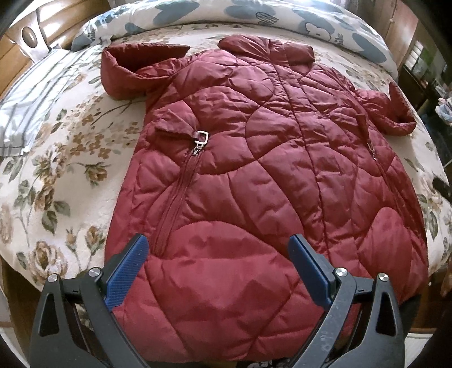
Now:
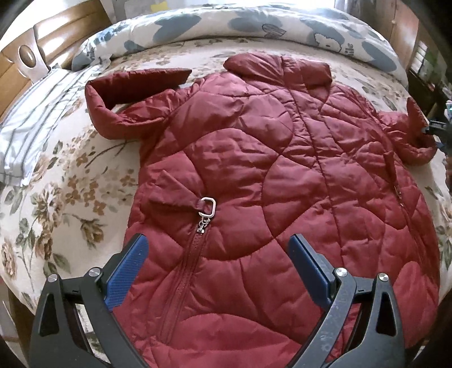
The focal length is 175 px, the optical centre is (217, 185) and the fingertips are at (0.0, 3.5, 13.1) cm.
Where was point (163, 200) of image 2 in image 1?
[166, 128]
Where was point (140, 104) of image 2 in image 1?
[148, 67]
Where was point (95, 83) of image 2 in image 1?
[111, 49]
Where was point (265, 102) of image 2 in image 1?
[251, 70]
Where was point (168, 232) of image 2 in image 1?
[168, 155]
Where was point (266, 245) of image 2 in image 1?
[249, 163]
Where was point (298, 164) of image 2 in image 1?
[276, 113]
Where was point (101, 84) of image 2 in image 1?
[116, 50]
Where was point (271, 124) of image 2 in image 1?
[254, 84]
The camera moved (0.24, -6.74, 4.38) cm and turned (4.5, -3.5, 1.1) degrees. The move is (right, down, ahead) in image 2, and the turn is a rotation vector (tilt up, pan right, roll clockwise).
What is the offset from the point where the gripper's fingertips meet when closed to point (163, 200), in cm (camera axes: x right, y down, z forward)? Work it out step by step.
Match in image 1: (166, 128)
Lens distortion: too large to triangulate
Depth by eye ~ 17.2 cm
Right of the camera ~ -5.5 cm
Down from the camera ~ 1.5 cm
Offset = (right, down, depth) - fingertips = (-5.5, 1.5, 17.2) - (0.0, 3.5, 13.1) = (-5.5, -2.0, 4.1) cm
If I closed now, would that point be between the fingertips? no
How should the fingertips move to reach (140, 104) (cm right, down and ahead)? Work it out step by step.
Match in image 1: (148, 67)
Lens distortion: too large to triangulate
Depth by eye ~ 21.3 cm
Right of the camera ~ -10.9 cm
Down from the camera ~ -11.6 cm
Offset = (right, down, depth) - fingertips = (-10.9, -11.6, 21.3) - (0.0, 3.5, 13.1) = (-10.9, -15.1, 8.2) cm
If I closed now, would that point be between the fingertips? no
